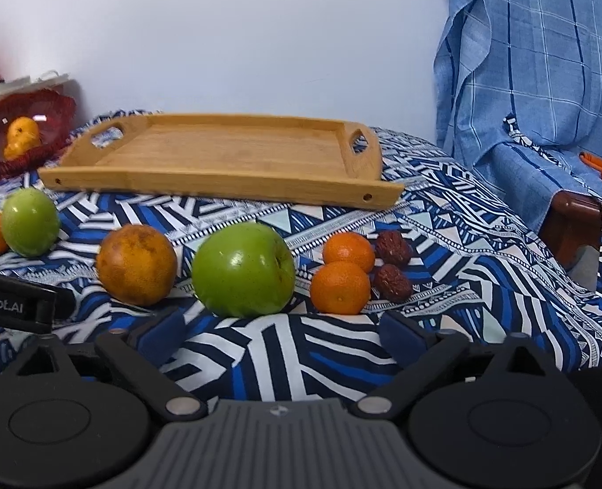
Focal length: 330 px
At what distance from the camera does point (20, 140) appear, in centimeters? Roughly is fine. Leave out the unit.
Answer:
34
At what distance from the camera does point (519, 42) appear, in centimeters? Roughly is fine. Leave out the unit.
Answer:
51
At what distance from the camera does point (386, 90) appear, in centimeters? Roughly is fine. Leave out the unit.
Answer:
70
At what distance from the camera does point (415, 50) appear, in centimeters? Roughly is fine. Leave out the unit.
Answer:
64
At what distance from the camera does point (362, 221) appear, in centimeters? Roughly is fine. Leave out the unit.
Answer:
29
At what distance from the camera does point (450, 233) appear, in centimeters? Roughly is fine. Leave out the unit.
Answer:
29
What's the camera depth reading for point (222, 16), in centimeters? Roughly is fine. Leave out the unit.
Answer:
60
